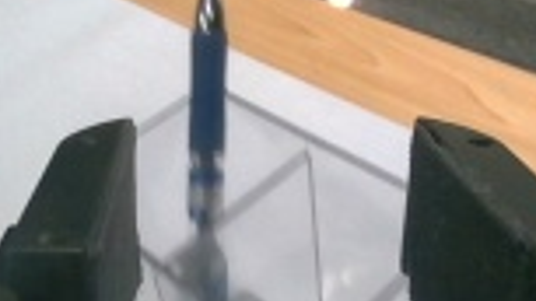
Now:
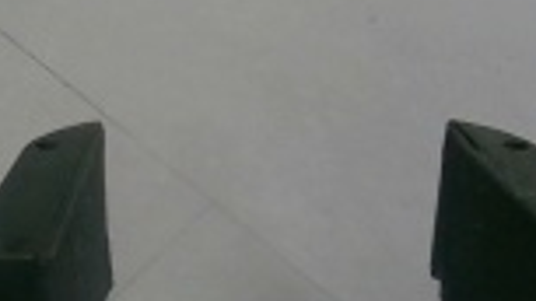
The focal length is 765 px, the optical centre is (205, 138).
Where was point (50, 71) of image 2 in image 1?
out of view
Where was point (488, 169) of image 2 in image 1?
on the gripper
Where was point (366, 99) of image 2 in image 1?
out of view
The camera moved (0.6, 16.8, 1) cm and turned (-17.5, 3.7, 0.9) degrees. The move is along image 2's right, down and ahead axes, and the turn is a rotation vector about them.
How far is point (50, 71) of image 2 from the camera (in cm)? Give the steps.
In image 1: out of view, so can't triangulate
Depth: about 18.5 cm
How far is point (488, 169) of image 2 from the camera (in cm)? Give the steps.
In image 1: it moves with the camera, so can't triangulate
Depth: about 8.7 cm
